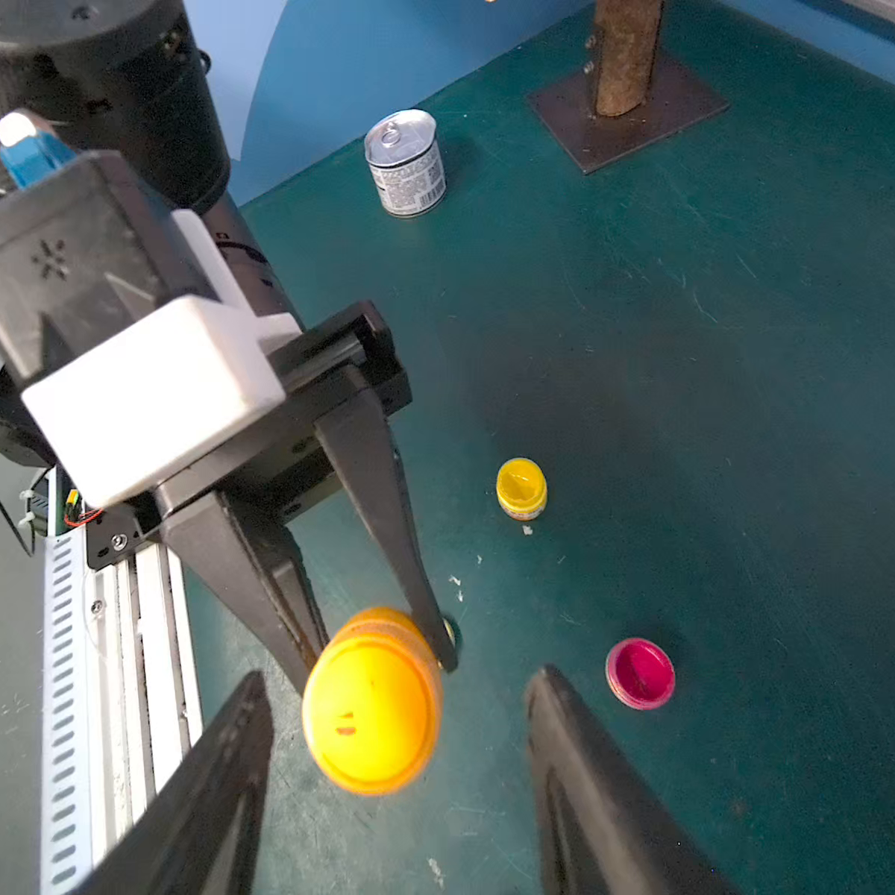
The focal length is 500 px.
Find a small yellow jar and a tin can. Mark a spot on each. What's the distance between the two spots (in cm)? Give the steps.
Small yellow jar: at (520, 476), depth ≈ 35.0 cm
Tin can: at (400, 144), depth ≈ 50.5 cm
Gap in the image plane ≈ 30.5 cm
Depth gap = 50.5 − 35.0 = 15.5 cm
Straight-line distance = √(gap in the image plane² + depth gap²) = √(30.5² + 15.5²) = 34.2 cm
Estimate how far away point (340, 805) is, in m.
0.313
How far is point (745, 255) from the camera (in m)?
0.406
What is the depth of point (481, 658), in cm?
32.8
